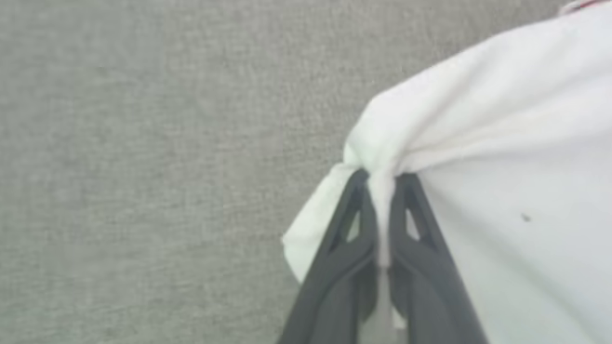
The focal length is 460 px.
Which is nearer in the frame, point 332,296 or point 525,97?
point 332,296

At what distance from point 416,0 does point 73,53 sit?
5.83 inches

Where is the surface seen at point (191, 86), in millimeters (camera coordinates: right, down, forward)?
(-46, -36, 198)

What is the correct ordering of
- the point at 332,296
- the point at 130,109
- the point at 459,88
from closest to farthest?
1. the point at 332,296
2. the point at 459,88
3. the point at 130,109

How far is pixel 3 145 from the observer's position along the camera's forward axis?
0.205 m

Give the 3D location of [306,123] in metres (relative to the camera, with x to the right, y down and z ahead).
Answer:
(0.000, -0.020, 0.186)

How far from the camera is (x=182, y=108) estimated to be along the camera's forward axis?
0.196 m

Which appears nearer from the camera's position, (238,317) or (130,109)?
(238,317)

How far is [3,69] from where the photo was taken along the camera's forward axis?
0.708 ft

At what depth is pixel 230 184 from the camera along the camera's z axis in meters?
0.185

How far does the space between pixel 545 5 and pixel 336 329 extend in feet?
0.596

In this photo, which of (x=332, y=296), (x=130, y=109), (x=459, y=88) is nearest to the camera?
(x=332, y=296)

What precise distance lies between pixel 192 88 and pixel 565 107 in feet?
0.474

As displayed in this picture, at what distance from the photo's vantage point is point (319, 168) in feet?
0.594

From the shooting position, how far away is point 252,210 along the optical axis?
0.182 metres

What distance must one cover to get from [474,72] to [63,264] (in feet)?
0.535

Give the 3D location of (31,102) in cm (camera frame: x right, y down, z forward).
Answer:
(-11.1, -2.9, 20.9)

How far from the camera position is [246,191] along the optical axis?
0.184 m

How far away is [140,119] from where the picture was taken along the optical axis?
7.80 inches

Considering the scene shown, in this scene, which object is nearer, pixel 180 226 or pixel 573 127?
pixel 573 127

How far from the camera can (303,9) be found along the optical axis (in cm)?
20.0

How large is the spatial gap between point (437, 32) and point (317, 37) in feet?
0.169
